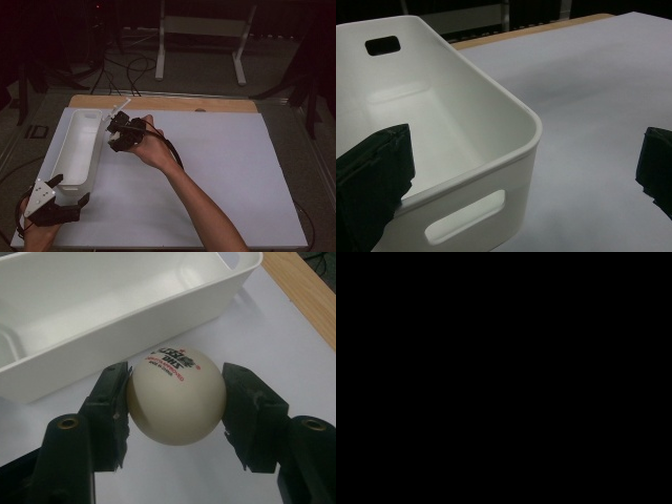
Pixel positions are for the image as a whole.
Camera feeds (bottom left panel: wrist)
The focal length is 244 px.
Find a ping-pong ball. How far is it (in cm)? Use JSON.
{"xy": [177, 398], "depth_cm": 8.3}
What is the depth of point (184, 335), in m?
0.296
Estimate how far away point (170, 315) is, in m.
0.224
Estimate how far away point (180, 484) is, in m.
0.237
